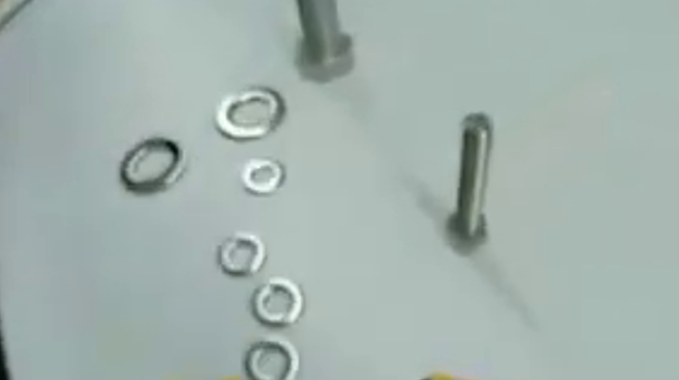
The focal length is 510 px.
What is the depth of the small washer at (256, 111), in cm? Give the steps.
True span ≈ 3.5 cm
Opposite edges: (216, 125), (283, 103)
Span in pixels = √((283 − 216)² + (125 − 103)²) = 71 px
Depth = focal length × true span ÷ span in pixels = 510 × 3.5 ÷ 71 = 25.1 cm
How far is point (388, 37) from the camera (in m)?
0.282
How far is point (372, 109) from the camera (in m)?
0.245
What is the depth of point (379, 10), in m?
0.302
